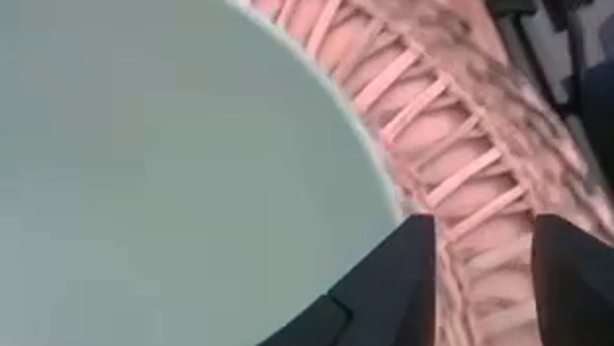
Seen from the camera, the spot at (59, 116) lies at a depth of 17.3 cm.
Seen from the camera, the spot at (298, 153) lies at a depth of 15.0 cm.
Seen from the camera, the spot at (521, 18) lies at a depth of 26.5 cm.
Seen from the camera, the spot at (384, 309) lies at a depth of 7.1 cm.
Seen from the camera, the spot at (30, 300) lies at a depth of 18.6 cm.
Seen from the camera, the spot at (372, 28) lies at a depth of 24.7 cm.
